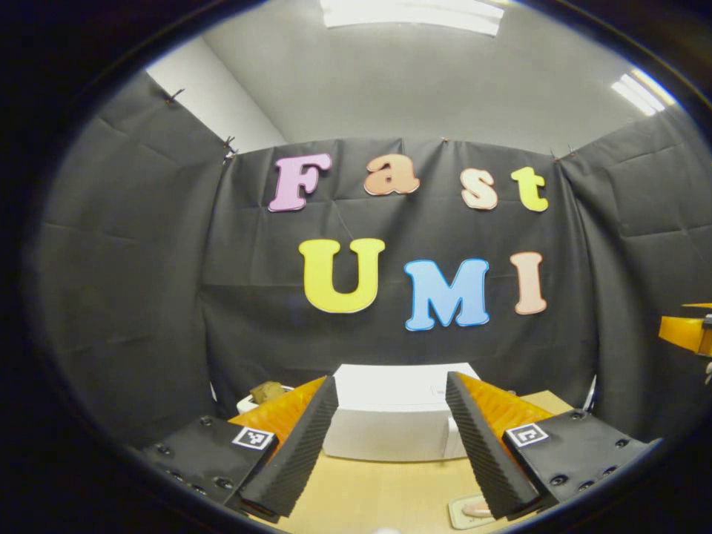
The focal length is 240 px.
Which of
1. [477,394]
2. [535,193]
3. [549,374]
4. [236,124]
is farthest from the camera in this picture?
[236,124]

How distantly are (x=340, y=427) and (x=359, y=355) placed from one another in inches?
18.08

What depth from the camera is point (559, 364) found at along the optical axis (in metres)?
0.731

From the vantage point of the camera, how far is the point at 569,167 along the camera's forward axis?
2.822 ft

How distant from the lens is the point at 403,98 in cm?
159.7

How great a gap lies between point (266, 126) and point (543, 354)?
3.026 m

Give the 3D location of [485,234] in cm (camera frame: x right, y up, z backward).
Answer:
(58.1, 17.1, -95.0)

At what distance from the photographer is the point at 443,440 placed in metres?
0.403

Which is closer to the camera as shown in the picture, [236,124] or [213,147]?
[213,147]

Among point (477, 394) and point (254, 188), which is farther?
point (254, 188)

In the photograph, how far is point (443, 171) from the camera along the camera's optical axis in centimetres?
104.3

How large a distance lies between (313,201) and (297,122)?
71.65 inches

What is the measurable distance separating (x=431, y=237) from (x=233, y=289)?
909 millimetres

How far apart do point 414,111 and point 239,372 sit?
8.430 ft

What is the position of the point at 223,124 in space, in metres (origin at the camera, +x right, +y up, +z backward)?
(-1.119, 1.285, -1.344)

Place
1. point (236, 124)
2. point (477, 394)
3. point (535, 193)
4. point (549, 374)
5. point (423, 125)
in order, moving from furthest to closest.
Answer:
point (423, 125)
point (236, 124)
point (535, 193)
point (549, 374)
point (477, 394)

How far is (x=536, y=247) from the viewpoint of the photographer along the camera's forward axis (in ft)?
2.965

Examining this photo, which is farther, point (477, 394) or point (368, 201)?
point (368, 201)

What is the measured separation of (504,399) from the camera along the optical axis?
87 millimetres

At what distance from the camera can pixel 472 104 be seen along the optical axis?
141.8 cm

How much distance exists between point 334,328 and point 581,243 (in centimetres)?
133.1

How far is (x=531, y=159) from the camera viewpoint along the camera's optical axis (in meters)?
1.015

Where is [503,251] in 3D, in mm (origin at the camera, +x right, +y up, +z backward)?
(662, 86, -923)
